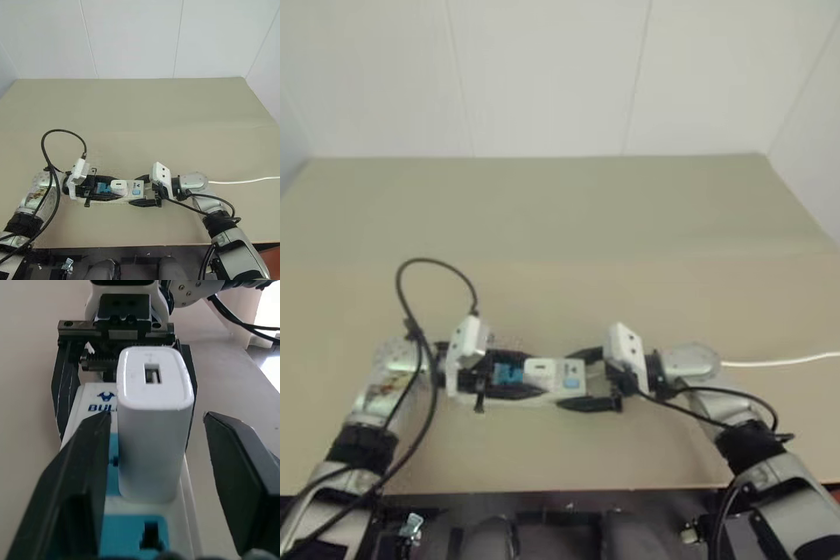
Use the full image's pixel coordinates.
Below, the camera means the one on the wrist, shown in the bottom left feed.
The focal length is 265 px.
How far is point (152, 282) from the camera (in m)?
0.17
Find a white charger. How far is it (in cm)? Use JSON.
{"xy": [154, 420], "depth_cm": 8.2}
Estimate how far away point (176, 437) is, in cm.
8.5
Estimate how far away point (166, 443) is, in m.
0.09
